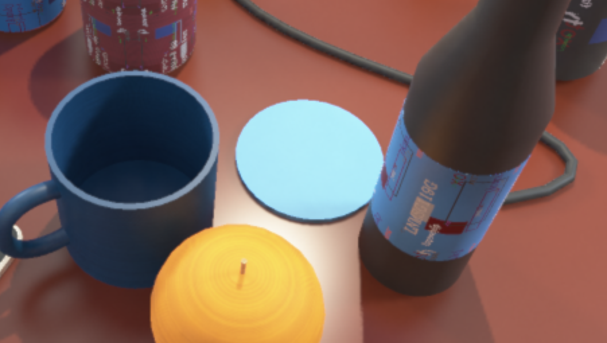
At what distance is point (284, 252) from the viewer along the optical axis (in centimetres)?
38.8

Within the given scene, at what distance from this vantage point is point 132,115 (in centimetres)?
45.3

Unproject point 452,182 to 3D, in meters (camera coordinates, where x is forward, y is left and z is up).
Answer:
(0.378, -0.065, -0.005)

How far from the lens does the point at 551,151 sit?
53.6cm

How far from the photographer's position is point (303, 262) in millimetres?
393

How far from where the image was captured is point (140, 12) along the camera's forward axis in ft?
1.571

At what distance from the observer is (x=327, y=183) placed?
0.496 meters

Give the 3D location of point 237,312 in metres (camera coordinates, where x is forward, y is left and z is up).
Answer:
(0.363, 0.029, -0.062)

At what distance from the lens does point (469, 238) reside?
1.379 feet

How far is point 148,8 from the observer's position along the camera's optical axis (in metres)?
0.478

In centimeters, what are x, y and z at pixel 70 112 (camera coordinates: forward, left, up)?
(42.0, 12.0, 3.1)

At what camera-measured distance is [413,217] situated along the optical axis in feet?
1.341
